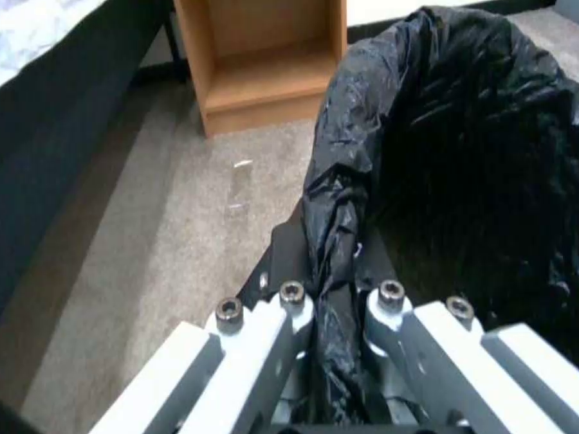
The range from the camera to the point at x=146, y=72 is 119.6 cm.
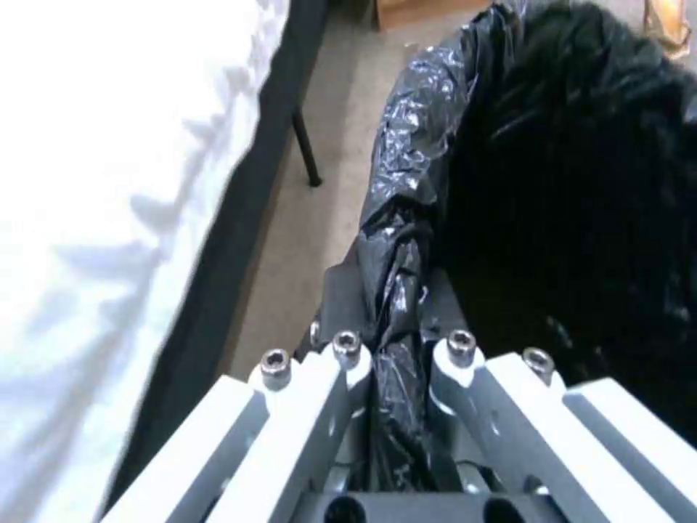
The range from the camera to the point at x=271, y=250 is 77.4 cm.
